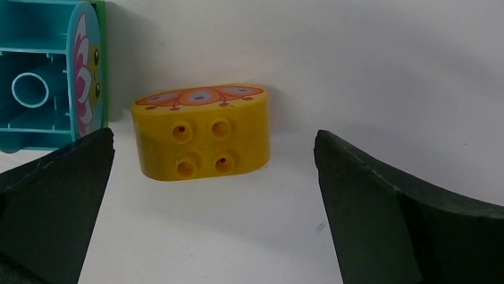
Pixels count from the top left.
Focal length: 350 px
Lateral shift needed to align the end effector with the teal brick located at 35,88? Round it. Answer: Left by 7 cm
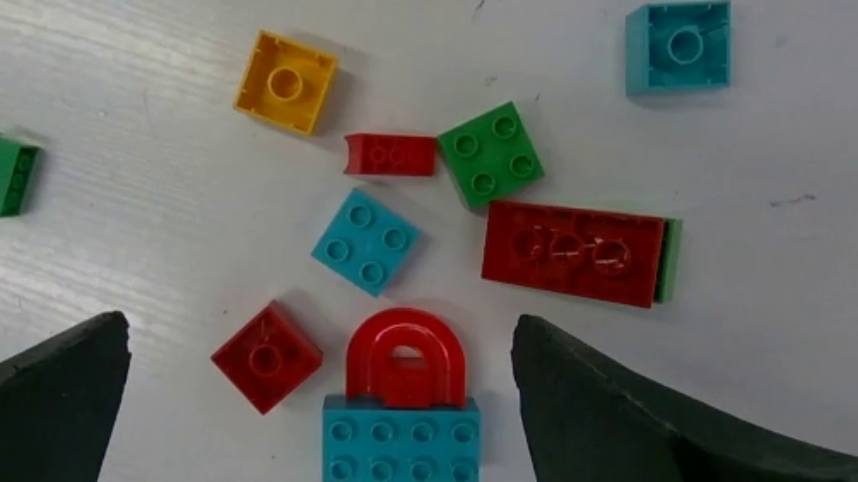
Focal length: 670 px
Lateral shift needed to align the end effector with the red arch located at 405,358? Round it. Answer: Right by 3 cm
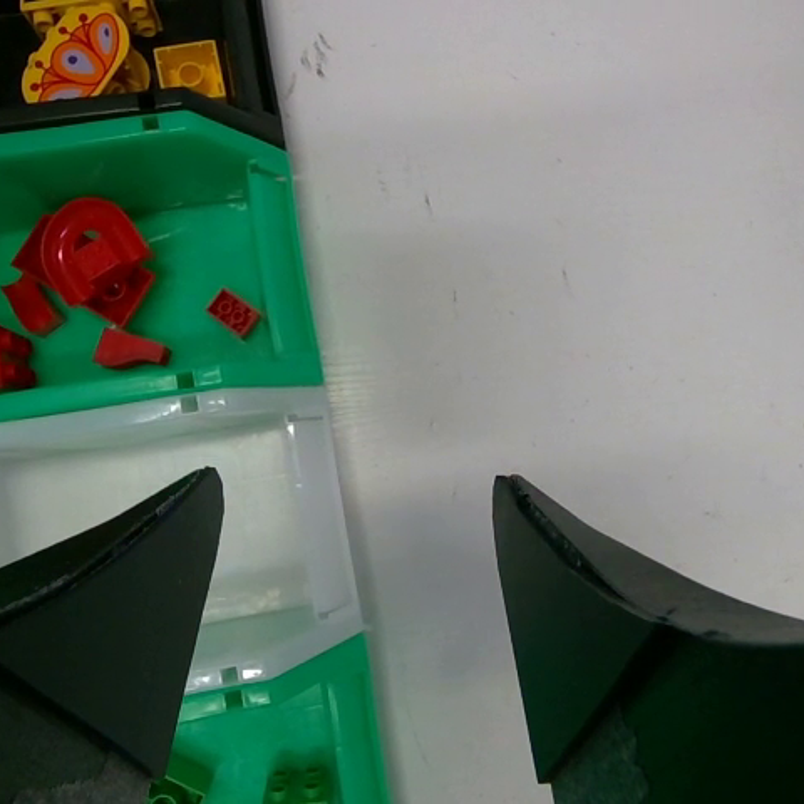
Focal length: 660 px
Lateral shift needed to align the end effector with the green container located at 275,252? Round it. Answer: Left by 5 cm
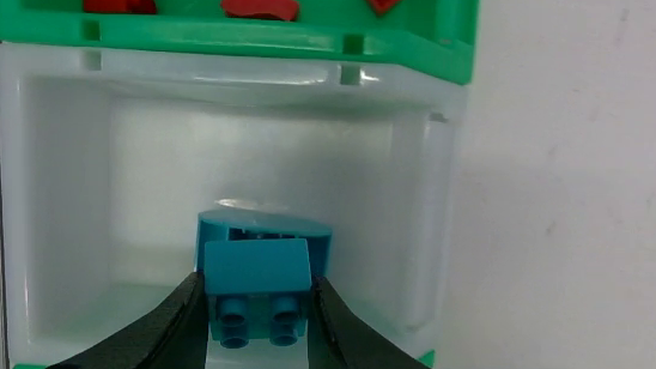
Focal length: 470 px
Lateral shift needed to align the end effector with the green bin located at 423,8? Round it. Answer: Right by 7 cm
